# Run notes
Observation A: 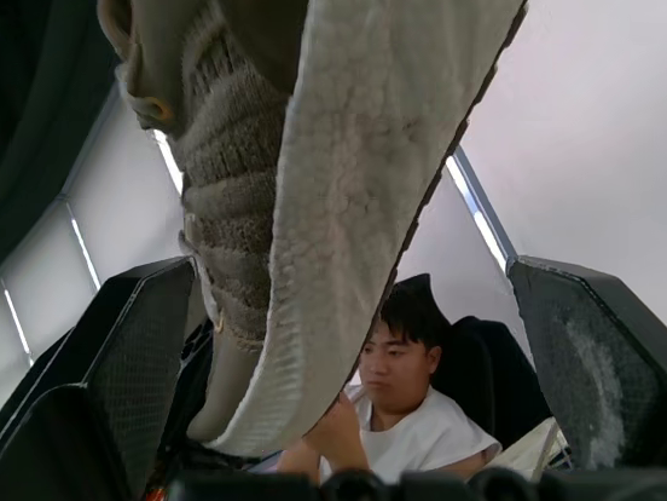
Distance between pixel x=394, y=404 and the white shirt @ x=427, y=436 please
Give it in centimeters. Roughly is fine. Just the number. 8
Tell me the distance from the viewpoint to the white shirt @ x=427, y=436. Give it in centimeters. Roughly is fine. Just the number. 90
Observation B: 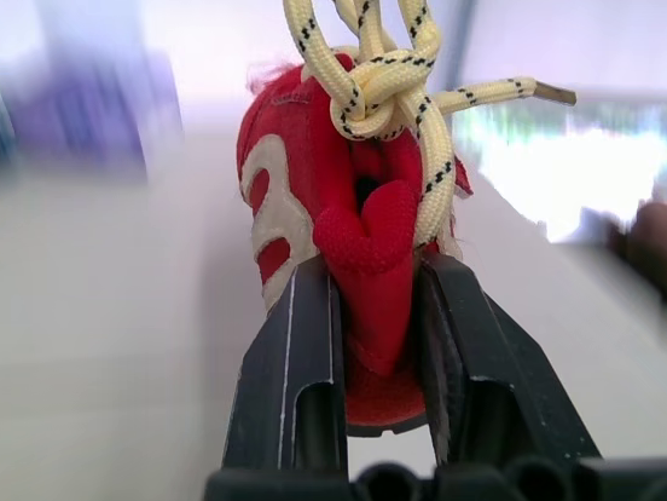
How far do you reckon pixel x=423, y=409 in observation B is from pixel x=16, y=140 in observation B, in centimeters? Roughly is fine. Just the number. 45
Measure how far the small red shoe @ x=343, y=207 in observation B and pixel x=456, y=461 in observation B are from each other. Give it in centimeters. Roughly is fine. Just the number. 4
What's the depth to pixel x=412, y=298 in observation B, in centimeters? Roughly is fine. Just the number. 8
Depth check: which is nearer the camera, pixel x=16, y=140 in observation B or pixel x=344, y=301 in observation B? pixel x=344, y=301 in observation B
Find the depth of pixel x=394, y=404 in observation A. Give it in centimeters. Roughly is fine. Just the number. 94
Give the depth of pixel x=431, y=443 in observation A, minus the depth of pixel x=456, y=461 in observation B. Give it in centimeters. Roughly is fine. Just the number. 83
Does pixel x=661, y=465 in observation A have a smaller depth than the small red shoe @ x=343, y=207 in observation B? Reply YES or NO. YES
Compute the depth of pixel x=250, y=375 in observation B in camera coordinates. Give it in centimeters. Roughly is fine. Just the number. 6
